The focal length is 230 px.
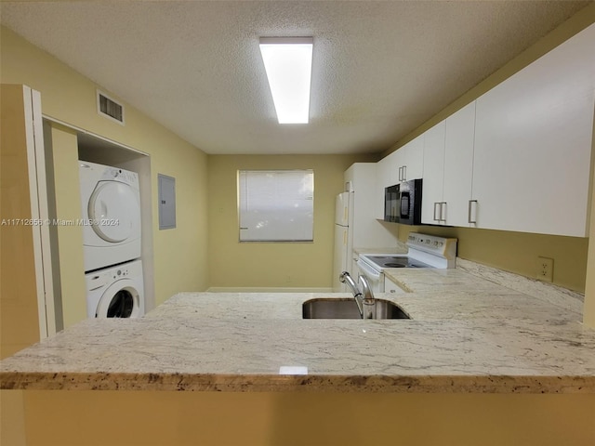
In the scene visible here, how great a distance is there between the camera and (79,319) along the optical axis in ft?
5.63

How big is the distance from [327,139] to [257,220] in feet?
6.21

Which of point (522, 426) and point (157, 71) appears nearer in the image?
point (522, 426)

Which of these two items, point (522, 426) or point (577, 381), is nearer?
point (577, 381)

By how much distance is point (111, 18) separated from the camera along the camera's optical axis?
3.85ft

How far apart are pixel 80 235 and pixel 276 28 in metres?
1.98

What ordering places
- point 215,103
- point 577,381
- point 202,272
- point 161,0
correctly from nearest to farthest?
point 577,381
point 161,0
point 215,103
point 202,272

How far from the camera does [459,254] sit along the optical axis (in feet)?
6.68

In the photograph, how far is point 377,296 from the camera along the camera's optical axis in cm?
133

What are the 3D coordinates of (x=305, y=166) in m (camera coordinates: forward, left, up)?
(4.01, -0.14, 0.99)

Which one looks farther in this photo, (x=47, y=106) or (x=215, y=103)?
(x=215, y=103)

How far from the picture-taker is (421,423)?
0.68m

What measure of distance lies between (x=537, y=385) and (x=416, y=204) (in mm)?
1700

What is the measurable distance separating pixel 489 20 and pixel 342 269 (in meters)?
2.82

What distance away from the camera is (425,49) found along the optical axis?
1398 millimetres

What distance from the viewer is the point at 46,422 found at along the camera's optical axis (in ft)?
2.24

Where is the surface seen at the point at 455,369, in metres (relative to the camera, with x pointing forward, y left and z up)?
(0.58, -0.40, -0.37)

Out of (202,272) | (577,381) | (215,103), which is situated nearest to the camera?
(577,381)

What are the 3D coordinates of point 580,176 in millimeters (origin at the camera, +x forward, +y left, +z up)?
(853, -1057, 175)

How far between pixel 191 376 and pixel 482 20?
1984 mm

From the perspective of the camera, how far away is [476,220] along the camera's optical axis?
4.52 ft

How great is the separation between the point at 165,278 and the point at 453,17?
339cm

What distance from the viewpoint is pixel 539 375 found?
0.56m
